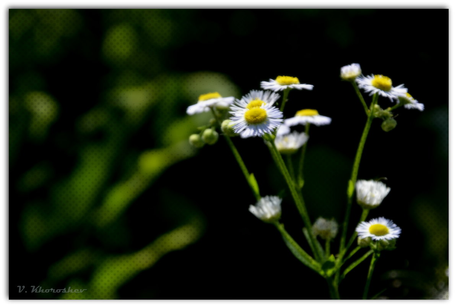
Operator: will need to grip the small white flower bud at (371, 193), how wide is it
Robot: Just about 1.0 centimeters.
Operator: The white daisy flower at (284, 83) is how far from the camera?
Robot: Estimated at 20.3 centimeters.
Operator: I'd like the distance from the camera to the small white flower bud at (371, 193).
Robot: The depth is 20.1 centimeters.
